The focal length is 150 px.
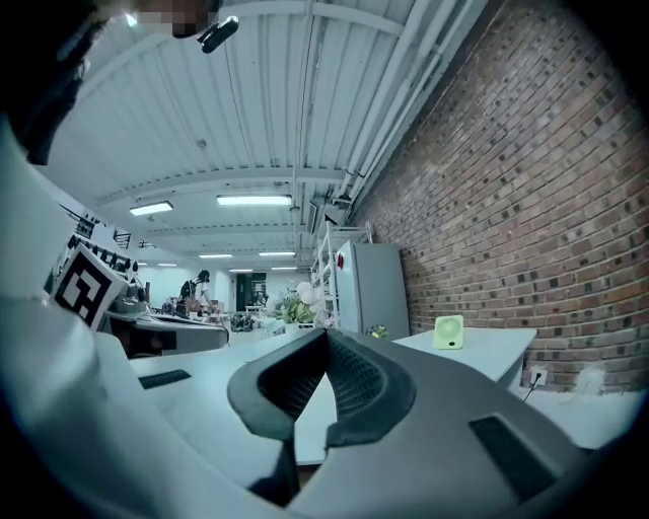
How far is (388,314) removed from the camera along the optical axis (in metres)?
1.295

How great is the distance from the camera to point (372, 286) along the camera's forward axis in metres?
1.334

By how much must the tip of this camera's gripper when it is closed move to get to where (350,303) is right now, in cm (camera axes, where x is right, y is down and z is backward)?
(24.0, 38.6, -128.4)

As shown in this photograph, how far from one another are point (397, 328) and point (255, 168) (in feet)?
9.084

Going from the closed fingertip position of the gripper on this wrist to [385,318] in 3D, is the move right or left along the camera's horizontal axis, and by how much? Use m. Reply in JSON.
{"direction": "right", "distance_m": 0.554}

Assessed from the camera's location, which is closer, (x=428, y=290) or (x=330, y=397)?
(x=330, y=397)

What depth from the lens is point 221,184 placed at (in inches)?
89.03

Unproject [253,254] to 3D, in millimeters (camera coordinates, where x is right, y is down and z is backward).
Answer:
(-2207, -59, -4408)

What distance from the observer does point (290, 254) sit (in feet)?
14.848

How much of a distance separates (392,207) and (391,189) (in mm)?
219

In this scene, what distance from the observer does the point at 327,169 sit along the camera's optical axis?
86.76 inches

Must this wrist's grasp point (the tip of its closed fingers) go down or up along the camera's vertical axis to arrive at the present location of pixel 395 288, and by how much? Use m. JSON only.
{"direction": "down", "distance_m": 0.249}

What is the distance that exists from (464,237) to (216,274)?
5.785m

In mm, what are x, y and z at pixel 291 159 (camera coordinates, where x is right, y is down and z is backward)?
(-496, -1423, -1993)

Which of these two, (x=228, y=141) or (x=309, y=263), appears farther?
(x=309, y=263)

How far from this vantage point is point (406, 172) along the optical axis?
1345 mm

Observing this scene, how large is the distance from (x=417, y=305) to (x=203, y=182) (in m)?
3.264

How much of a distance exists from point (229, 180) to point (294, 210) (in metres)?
1.148

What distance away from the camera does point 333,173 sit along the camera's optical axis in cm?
219.9

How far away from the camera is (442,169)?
3.022ft

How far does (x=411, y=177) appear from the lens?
1.287 meters

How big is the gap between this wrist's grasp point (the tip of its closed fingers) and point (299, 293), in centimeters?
47.2

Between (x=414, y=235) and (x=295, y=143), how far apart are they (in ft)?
5.839

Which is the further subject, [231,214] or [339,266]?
[231,214]

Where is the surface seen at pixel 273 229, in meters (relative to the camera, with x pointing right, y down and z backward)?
(-1.387, -0.726, -3.917)

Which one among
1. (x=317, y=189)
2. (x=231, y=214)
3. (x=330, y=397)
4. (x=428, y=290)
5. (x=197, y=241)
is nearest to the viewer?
(x=330, y=397)

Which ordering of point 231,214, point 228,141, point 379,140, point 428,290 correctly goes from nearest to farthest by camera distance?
1. point 428,290
2. point 379,140
3. point 228,141
4. point 231,214
